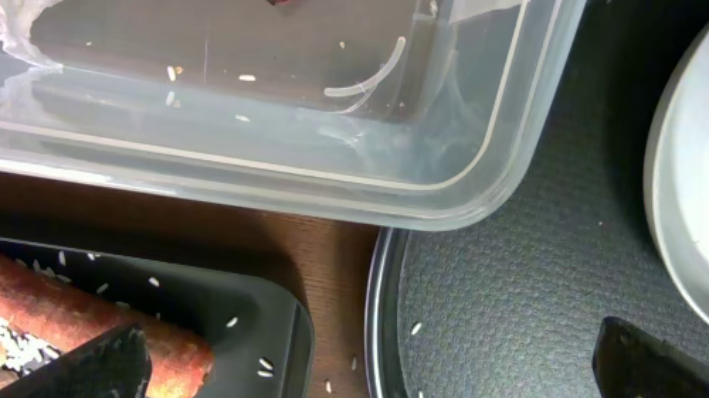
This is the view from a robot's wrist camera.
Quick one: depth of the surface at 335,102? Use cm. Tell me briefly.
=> The surface at 335,102 lies at roughly 19.0 centimetres from the camera.
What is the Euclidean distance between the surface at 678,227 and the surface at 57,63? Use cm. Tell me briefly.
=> Going straight from the surface at 678,227 to the surface at 57,63 covers 27.3 centimetres.
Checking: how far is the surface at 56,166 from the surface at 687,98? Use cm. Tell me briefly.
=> The surface at 56,166 and the surface at 687,98 are 22.6 centimetres apart.
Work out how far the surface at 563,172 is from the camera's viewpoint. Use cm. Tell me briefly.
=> The distance from the camera to the surface at 563,172 is 20.0 centimetres.
